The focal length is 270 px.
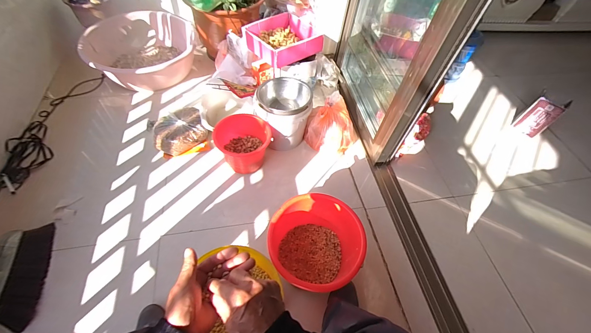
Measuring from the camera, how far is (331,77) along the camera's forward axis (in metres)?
1.416

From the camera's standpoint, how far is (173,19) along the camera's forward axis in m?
1.465

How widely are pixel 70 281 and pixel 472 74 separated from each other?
220.6cm

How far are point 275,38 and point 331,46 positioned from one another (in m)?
0.320

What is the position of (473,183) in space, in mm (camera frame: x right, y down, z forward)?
(799, 76, 1189)

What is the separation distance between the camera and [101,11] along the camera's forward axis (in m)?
1.382

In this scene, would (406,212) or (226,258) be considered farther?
(406,212)

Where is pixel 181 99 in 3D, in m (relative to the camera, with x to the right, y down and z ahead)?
(-0.573, -0.337, 1.334)

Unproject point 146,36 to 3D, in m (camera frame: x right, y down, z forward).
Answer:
(-0.858, -0.745, 1.522)

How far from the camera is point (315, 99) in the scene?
1478 millimetres

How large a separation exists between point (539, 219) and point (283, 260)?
107.7 cm

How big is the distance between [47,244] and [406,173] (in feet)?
4.620

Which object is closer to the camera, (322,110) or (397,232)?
(397,232)

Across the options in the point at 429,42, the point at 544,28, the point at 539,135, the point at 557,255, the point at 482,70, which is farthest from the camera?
the point at 544,28

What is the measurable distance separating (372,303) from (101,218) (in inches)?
39.97

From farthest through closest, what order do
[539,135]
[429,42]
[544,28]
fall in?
[544,28], [539,135], [429,42]

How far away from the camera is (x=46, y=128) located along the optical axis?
1.159 metres

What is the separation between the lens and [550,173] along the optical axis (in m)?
1.250

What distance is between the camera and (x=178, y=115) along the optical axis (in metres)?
1.171

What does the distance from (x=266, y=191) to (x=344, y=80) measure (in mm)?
730

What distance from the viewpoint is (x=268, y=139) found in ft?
3.402

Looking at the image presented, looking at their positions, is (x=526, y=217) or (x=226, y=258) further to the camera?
(x=526, y=217)

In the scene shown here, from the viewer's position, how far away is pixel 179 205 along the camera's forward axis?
1.047m
